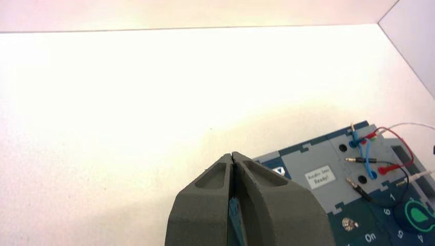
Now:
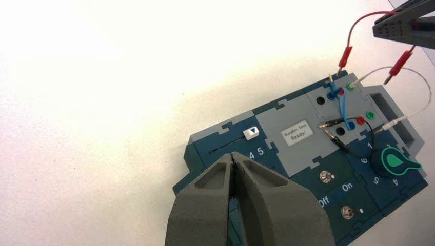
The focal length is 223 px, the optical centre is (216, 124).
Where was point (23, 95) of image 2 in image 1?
[70, 116]
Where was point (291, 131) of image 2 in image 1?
[314, 175]
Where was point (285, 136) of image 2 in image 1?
[309, 179]
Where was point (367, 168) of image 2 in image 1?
[390, 220]
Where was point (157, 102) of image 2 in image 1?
[187, 134]
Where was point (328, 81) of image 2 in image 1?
[350, 130]
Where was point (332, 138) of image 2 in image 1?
[354, 185]
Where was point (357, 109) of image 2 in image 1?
[379, 160]
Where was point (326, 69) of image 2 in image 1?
[347, 119]
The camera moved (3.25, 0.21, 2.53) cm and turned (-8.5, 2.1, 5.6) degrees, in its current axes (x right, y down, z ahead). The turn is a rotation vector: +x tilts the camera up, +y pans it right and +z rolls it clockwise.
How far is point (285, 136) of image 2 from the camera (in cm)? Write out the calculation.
In image 1: (309, 179)
Lens distortion: small
With the camera's turn undone = (309, 179) rotated by (8.5, -2.1, -5.6) degrees = (301, 136)
Disparity in x = 301 - 285 = 16 px
Pixels from centre = 301 - 216 = 85 px
Depth = (focal length * move right - pixels from centre * move ahead) / disparity = (223 * 3.25 - 85 * 2.53) / 16 = (724.75 - 215.05) / 16 = 509.7 / 16 = 31.9 cm
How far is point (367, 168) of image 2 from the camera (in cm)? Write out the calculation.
In image 1: (390, 220)
Lens distortion: small
With the camera's turn undone = (390, 220) rotated by (8.5, -2.1, -5.6) degrees = (376, 165)
Disparity in x = 376 - 367 = 9 px, too small to triangulate
Depth ≈ 32.9 cm
